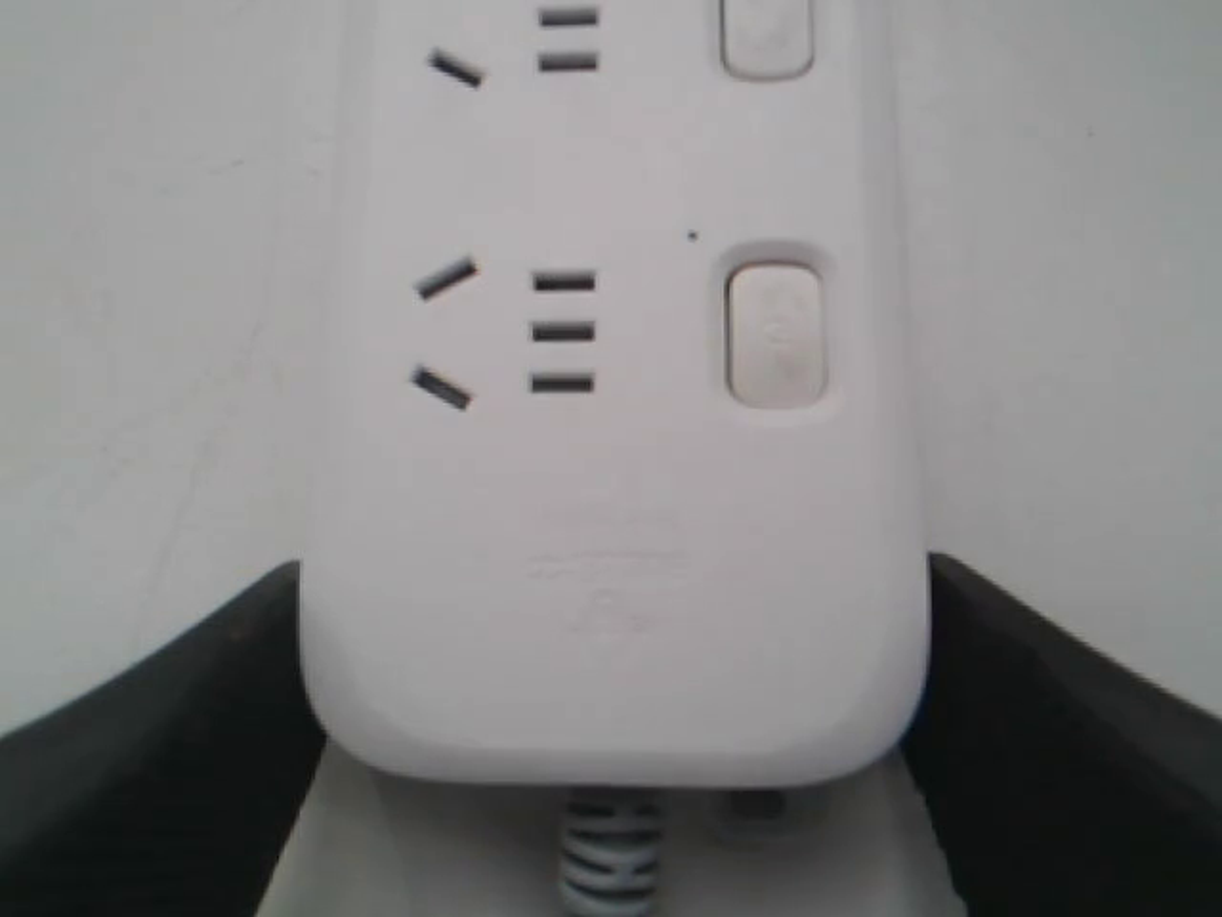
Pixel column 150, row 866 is 47 millimetres above the table.
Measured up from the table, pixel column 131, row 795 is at 52 millimetres.
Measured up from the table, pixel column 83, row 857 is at 57 millimetres.
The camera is 135 millimetres above the table.
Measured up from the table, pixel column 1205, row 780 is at 55 millimetres.
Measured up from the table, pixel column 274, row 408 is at 0 millimetres.
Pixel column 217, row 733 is 39 millimetres above the table.
